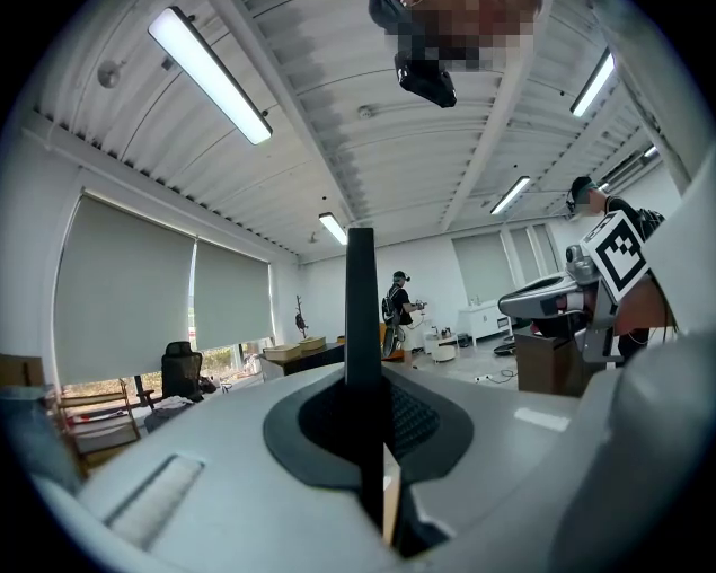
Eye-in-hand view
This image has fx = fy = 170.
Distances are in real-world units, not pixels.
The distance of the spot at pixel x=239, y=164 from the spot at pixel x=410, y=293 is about three hundred sixty-five centimetres.
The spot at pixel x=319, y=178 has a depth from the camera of one hundred seventy-six centimetres.
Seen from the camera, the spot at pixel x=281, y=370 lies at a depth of fifty-nine centimetres.
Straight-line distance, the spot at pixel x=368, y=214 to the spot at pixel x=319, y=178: one hundred thirteen centimetres.
